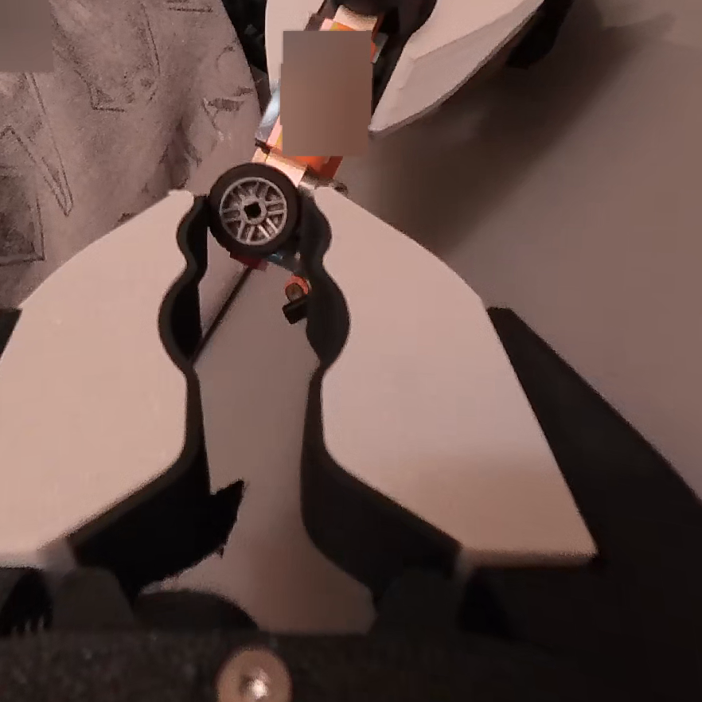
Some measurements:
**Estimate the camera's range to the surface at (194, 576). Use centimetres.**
25.4 cm

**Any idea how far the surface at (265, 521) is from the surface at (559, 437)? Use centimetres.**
17.9 cm

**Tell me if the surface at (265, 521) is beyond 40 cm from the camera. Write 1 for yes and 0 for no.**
0

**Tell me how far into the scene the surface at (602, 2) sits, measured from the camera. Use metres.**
0.258 m

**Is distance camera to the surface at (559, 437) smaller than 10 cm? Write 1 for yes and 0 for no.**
1

